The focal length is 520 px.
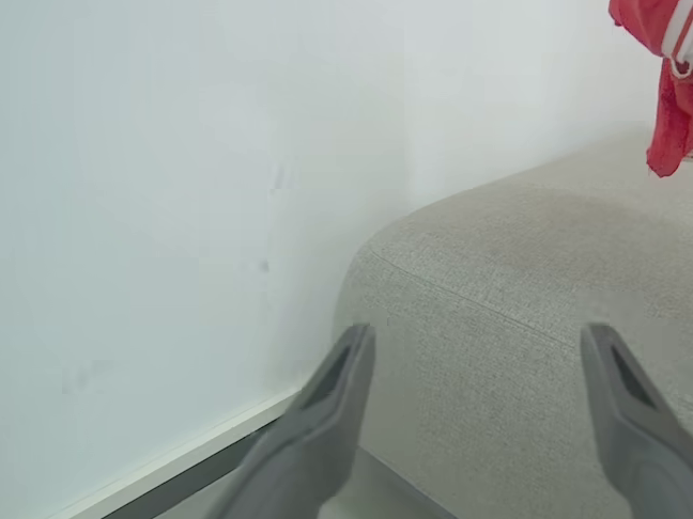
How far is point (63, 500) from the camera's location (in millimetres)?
539

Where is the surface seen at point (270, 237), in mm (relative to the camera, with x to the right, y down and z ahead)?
(-80, -23, 610)

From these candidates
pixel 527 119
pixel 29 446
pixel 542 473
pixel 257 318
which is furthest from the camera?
pixel 527 119

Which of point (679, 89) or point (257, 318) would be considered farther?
point (257, 318)

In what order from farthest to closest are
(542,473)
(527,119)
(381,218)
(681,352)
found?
(527,119) → (381,218) → (542,473) → (681,352)

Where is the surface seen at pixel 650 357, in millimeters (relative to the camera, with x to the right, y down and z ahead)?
(212, 67, 321)

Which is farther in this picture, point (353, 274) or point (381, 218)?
point (381, 218)

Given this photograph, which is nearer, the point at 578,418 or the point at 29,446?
the point at 578,418

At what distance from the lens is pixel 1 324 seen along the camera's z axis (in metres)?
0.473

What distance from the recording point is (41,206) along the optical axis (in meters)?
0.469

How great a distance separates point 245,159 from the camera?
22.31 inches

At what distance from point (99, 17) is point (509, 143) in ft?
1.945

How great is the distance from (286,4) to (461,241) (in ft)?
0.943

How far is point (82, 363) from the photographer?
521 mm

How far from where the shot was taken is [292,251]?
63.3 centimetres

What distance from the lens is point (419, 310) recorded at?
1.461 ft

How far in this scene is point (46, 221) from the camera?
18.69 inches

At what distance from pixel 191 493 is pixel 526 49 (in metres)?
0.778

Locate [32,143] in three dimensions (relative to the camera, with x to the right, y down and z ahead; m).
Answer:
(-0.230, -0.085, 0.454)

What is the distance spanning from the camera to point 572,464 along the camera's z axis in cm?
33.8

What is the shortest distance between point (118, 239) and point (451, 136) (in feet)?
1.475

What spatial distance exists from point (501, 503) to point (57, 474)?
0.419 metres

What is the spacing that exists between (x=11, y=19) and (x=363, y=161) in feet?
1.142
